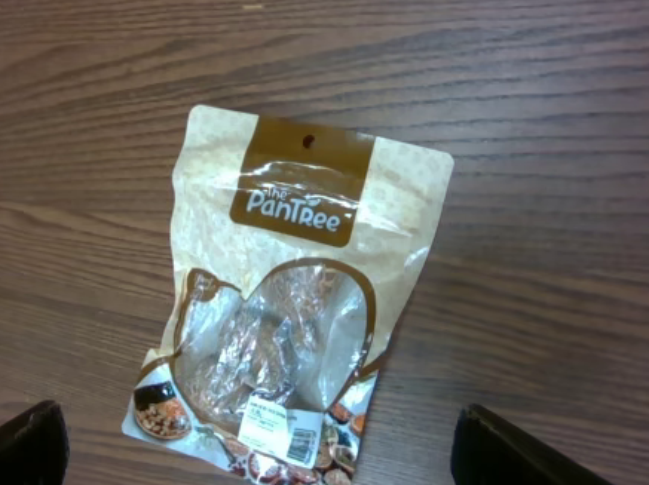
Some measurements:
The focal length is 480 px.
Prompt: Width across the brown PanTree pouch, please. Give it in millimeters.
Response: roughly 141 millimeters

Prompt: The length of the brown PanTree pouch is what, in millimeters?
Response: Around 225 millimeters long.

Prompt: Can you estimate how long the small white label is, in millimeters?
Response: Best guess, 47 millimeters.

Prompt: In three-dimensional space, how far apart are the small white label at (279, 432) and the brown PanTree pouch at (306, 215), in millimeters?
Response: It comes to 133 millimeters.

